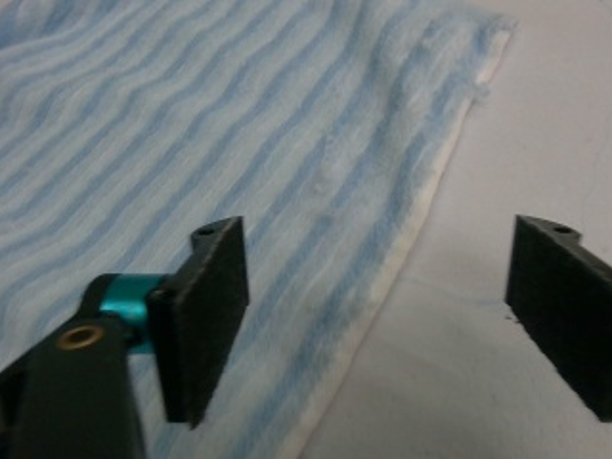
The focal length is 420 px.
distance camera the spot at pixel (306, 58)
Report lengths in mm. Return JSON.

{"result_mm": 194}

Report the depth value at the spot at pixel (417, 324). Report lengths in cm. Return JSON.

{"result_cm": 12.4}

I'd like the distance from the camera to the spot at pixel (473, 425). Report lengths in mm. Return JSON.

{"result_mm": 107}

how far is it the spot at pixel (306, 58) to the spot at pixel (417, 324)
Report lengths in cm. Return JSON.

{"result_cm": 13.3}

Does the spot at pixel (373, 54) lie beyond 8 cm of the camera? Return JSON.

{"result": true}

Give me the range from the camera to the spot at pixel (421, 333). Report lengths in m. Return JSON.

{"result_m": 0.122}

